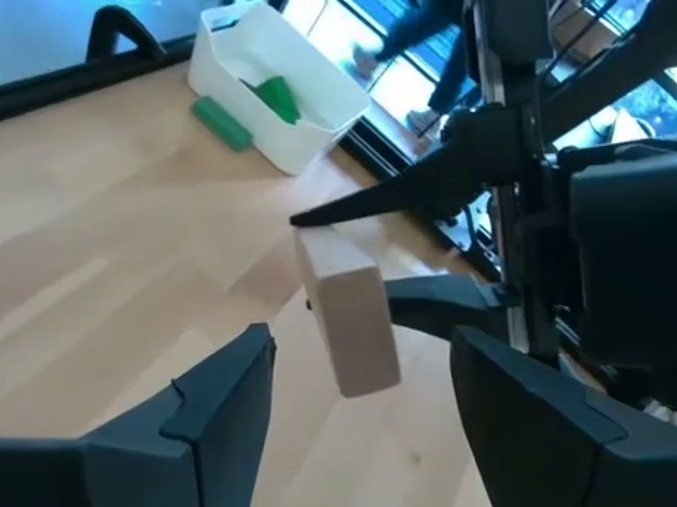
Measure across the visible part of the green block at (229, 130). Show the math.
Physical size ≈ 8.0 cm
Edge pixels: (196, 100), (249, 148)
Size in the image = √((249 − 196)² + (148 − 100)²) = 72 px
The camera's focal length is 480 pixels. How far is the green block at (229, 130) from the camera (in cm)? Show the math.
Distance from the camera = focal length × physical size ÷ size in the image = 480 × 8.0 ÷ 72 = 53.3 cm
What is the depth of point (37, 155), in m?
0.415
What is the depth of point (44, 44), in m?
1.660
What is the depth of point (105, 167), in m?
0.447
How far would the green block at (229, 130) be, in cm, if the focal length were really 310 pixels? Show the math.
Distance from the camera = focal length × physical size ÷ size in the image = 310 × 8.0 ÷ 72 = 34.4 cm
